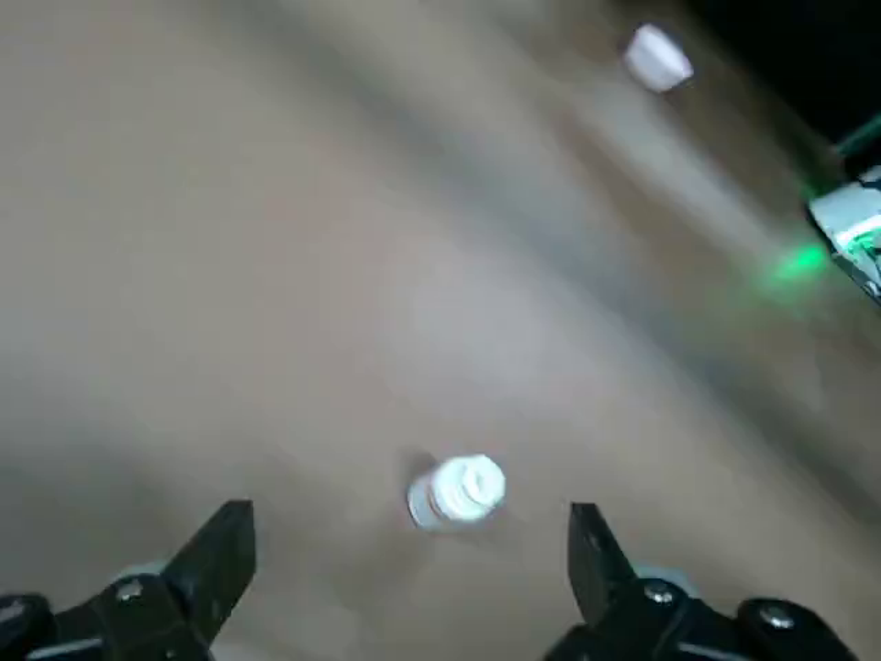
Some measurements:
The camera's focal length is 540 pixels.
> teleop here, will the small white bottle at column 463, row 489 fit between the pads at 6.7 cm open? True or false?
true
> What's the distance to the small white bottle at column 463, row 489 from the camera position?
around 0.280 m
